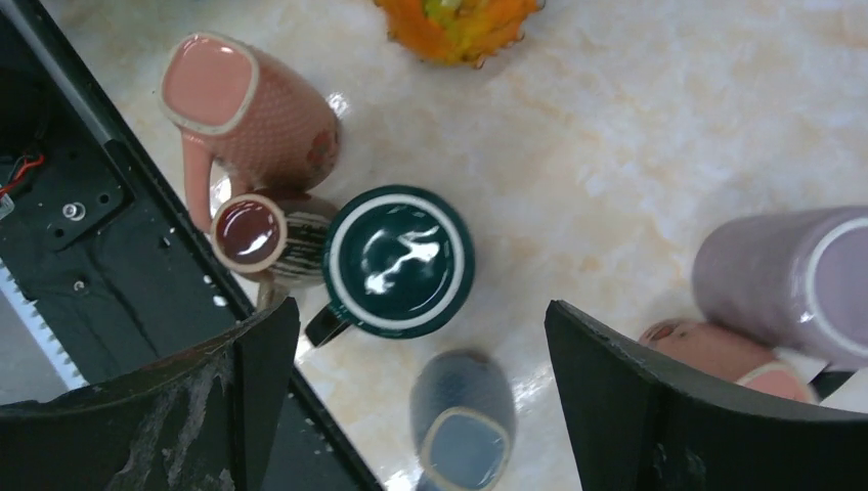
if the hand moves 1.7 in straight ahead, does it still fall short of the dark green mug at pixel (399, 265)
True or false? true
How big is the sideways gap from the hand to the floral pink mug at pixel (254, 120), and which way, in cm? 9 cm to the left.
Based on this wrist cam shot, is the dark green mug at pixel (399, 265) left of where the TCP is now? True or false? true
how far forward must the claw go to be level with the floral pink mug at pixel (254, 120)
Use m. 0.11 m forward.
